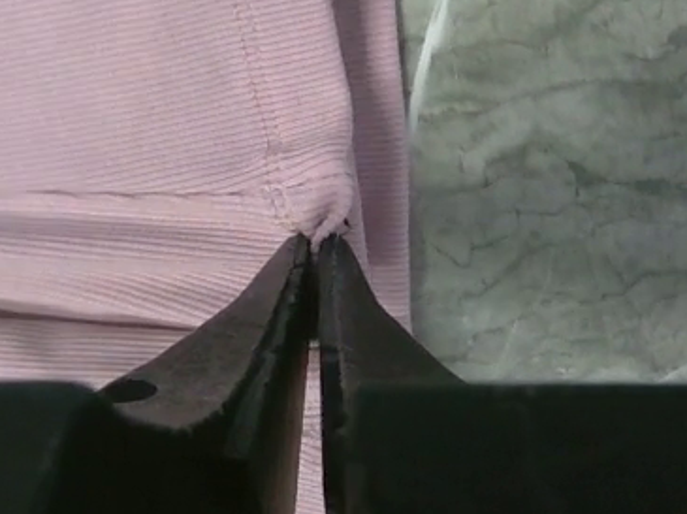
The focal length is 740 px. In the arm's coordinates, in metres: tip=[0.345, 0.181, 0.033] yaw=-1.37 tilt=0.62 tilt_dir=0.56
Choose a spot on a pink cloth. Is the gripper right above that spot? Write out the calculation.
Pink cloth: at (61, 57)
Where the gripper would land: (340, 224)
Offset right in the image ~ -0.061 m
Offset up in the image ~ 0.037 m
Image right, in the arm's axes = (cos(yaw), sin(yaw)) = (cos(-1.37), sin(-1.37)) = (0.199, -0.980)
Image up, in the arm's axes = (-sin(yaw), cos(yaw)) = (0.980, 0.199)
Move = offset right * image right + offset up * image up = -0.061 * (0.199, -0.980) + 0.037 * (0.980, 0.199) = (0.024, 0.067) m
Target = tip + move = (0.345, 0.181) + (0.024, 0.067) = (0.369, 0.248) m
Length of the move = sqrt(0.024**2 + 0.067**2) = 0.071 m
Lined up (within 0.02 m)? 0.071 >= 0.02, so no
